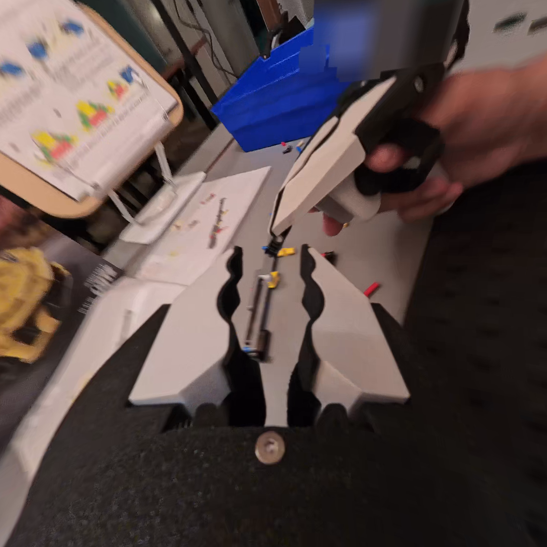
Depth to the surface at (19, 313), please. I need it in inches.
About 14 in.
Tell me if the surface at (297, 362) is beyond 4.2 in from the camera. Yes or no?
Yes.
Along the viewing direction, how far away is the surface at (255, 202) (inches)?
About 16 in.
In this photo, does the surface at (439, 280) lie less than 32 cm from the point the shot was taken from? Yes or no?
Yes.
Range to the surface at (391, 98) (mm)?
About 120 mm.
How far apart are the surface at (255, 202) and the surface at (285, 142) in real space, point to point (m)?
About 0.17 m.
